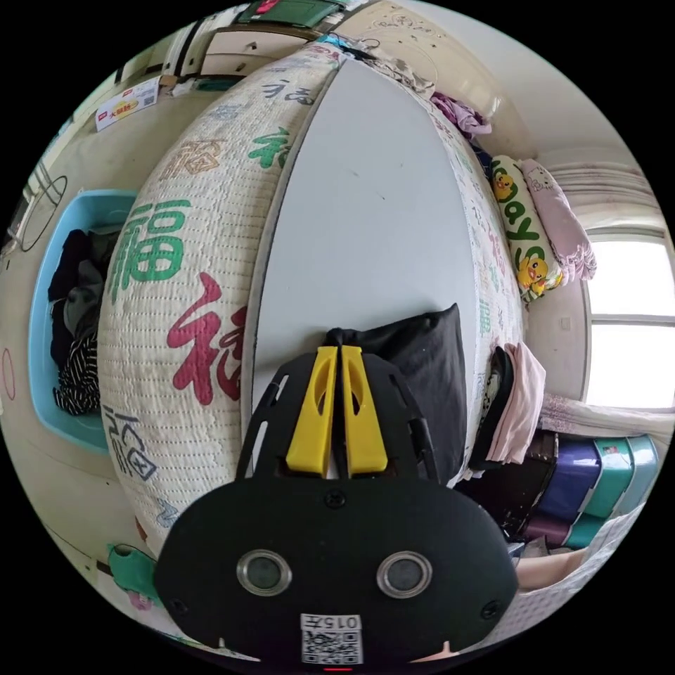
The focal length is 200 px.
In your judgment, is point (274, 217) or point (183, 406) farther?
point (274, 217)

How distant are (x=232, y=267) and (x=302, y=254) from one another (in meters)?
0.073

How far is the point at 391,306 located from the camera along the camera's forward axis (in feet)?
0.844

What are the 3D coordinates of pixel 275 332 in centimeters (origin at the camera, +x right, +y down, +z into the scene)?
(-6.0, -1.0, 17.9)

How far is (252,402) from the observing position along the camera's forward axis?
16.9 centimetres

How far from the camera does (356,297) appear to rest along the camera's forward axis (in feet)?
0.746

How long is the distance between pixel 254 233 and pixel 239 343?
119 millimetres

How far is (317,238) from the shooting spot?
20.1 centimetres

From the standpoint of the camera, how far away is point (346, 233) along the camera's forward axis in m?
0.221

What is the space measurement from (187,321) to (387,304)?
0.230 meters

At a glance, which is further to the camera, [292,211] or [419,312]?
[419,312]

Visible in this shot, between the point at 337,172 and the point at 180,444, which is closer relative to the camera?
the point at 180,444

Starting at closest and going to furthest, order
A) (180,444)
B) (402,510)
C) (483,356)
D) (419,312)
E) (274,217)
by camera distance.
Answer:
1. (402,510)
2. (180,444)
3. (274,217)
4. (419,312)
5. (483,356)

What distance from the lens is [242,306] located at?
177 millimetres

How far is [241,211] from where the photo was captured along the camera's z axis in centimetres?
17.4

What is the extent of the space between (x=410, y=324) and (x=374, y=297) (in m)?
0.063

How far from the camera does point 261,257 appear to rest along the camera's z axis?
180 mm

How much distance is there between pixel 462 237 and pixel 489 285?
0.247 meters

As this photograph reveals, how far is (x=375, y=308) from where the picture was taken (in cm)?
24.3

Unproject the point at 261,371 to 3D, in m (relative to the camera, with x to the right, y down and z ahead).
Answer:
(-0.071, 0.026, 0.173)

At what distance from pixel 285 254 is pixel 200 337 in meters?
0.116

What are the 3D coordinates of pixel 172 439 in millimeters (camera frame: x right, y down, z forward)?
(-160, 92, 135)

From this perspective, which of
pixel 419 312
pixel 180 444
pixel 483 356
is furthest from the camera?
pixel 483 356
